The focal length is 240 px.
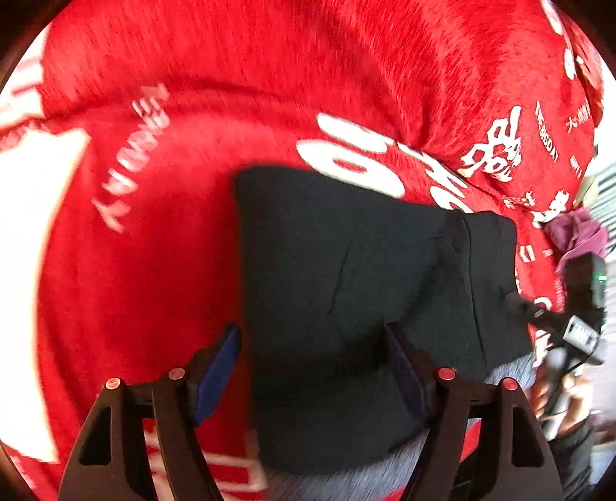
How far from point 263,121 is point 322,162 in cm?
8.9

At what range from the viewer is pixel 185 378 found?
0.222ft

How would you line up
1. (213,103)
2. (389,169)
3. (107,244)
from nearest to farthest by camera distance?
(107,244) < (213,103) < (389,169)

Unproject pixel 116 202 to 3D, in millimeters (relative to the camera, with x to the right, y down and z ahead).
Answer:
(-181, -55, 163)

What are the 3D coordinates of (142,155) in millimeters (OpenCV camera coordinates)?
(-186, -117, 197)

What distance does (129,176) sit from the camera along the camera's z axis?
18.1 centimetres

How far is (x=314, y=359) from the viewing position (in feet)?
0.342

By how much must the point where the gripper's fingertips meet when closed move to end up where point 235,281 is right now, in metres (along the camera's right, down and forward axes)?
(-0.052, -0.020, 0.032)

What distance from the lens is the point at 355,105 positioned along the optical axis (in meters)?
0.248

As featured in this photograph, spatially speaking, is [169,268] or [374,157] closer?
[169,268]

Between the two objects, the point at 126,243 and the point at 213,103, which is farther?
the point at 213,103

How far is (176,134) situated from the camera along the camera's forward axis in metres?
0.216

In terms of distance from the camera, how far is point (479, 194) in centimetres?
40.2

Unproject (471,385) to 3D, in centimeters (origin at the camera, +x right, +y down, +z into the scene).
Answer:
(5.7, 4.3, 6.1)

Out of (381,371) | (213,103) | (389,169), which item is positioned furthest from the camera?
(389,169)

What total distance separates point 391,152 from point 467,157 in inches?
6.47

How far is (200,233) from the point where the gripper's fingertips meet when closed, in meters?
0.110

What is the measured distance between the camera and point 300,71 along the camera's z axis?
20.0 cm

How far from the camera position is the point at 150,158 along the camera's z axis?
196 mm

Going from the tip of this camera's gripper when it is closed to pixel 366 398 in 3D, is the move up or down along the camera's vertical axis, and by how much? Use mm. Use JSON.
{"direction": "down", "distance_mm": 35}

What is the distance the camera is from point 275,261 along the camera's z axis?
0.363 ft

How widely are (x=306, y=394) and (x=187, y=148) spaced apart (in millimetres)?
247

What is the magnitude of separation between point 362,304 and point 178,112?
29.8 cm

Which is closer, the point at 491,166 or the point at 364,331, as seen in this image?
the point at 364,331

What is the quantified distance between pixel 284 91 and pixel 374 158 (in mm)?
142

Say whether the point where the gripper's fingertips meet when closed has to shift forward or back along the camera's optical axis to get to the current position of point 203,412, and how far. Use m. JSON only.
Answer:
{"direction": "back", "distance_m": 0.069}

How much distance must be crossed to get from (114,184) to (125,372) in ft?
0.586
